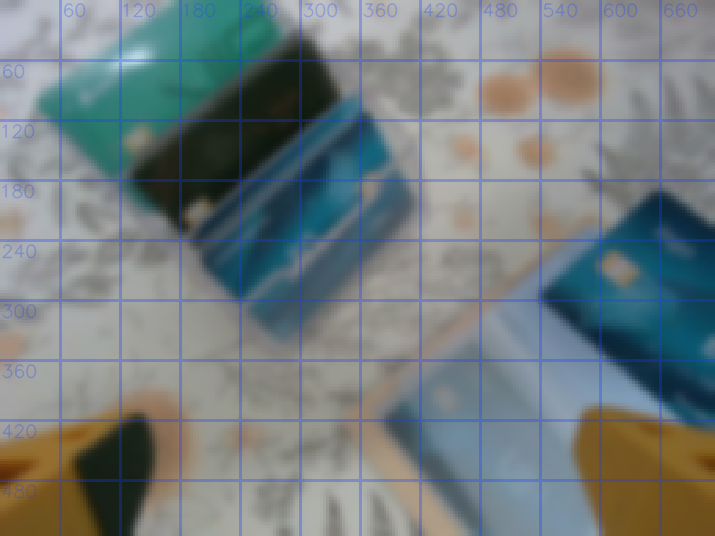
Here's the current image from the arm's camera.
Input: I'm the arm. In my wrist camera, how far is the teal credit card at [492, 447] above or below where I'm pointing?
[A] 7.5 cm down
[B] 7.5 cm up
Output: A
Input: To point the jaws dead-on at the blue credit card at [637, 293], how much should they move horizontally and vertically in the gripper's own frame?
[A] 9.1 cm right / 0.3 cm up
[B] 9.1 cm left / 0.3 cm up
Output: A
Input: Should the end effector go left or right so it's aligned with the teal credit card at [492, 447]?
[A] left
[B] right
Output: B
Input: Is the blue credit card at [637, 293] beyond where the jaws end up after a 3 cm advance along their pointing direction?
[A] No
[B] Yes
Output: B
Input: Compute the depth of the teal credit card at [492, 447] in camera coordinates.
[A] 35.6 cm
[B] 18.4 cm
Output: B
